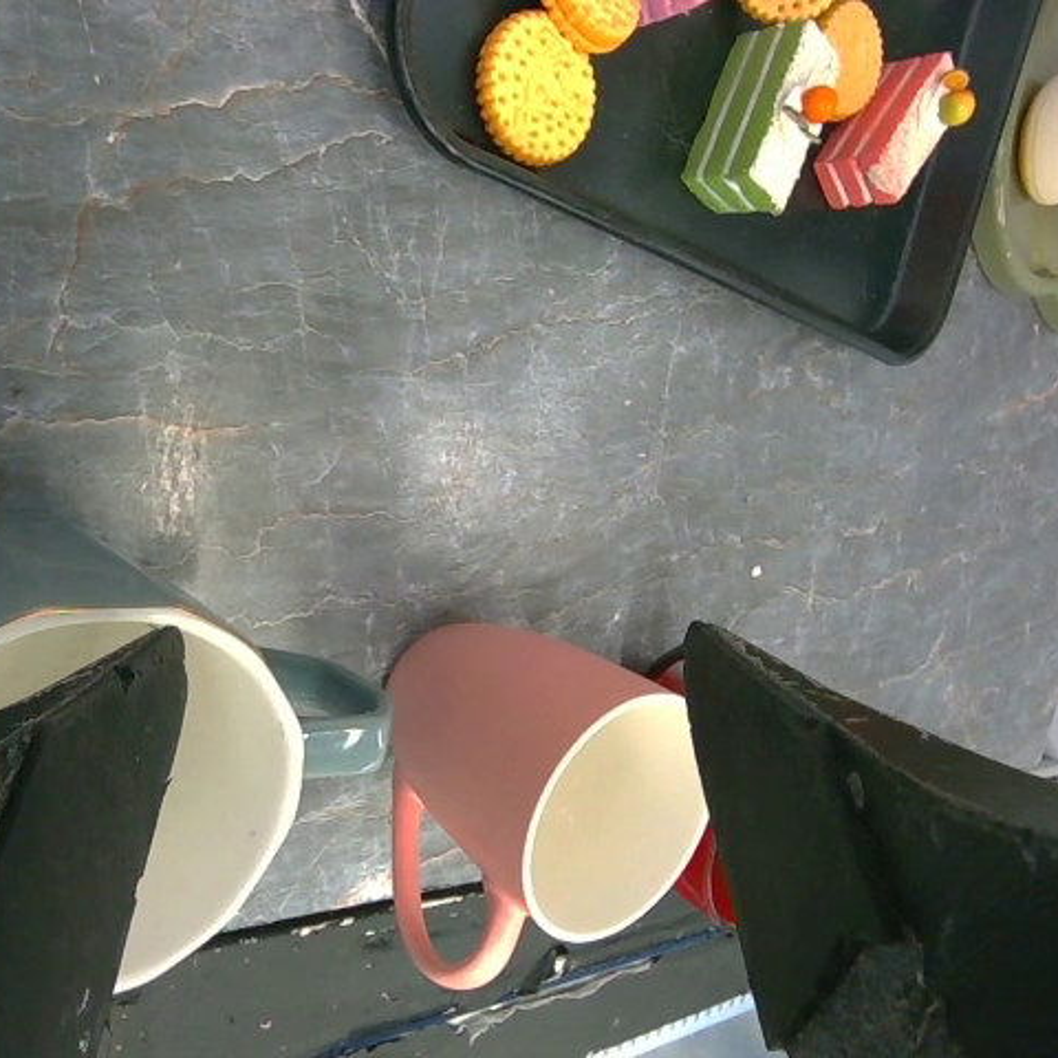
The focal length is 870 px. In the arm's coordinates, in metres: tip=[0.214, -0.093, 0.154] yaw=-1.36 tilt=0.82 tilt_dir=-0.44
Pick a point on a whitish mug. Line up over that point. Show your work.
Whitish mug: at (199, 772)
Going straight down, the gripper lands at: (176, 499)
Gap right in the picture: about -0.025 m, after correcting for the viewing angle (in raw pixels, the point is right of the landing spot)
Gap up in the picture: about -0.043 m
Picture right, in the arm's axes = (cos(yaw), sin(yaw)) = (cos(-1.36), sin(-1.36)) = (0.209, -0.978)
Picture up, in the arm's axes = (-sin(yaw), cos(yaw)) = (0.978, 0.209)
Move = gap right * picture right + gap up * picture up = -0.025 * (0.209, -0.978) + (-0.043) * (0.978, 0.209) = (-0.047, 0.015) m
Target = tip + move = (0.214, -0.093) + (-0.047, 0.015) = (0.167, -0.078) m
Distance to move = sqrt((-0.047)^2 + 0.015^2) = 0.049 m
Lined up to begin with (within 0.02 m)? 0.049 >= 0.02, so no
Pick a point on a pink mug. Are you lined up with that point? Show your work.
Pink mug: at (519, 730)
Going straight down, the gripper lands at: (176, 499)
Gap right in the picture: about 0.075 m
Gap up in the picture: about -0.066 m
Picture right, in the arm's axes = (cos(yaw), sin(yaw)) = (cos(-1.36), sin(-1.36)) = (0.209, -0.978)
Picture up, in the arm's axes = (-sin(yaw), cos(yaw)) = (0.978, 0.209)
Move = gap right * picture right + gap up * picture up = 0.075 * (0.209, -0.978) + (-0.066) * (0.978, 0.209) = (-0.049, -0.087) m
Target = tip + move = (0.214, -0.093) + (-0.049, -0.087) = (0.165, -0.180) m
Distance to move = sqrt((-0.049)^2 + (-0.087)^2) = 0.100 m
Lined up (within 0.02 m)? 0.100 >= 0.02, so no
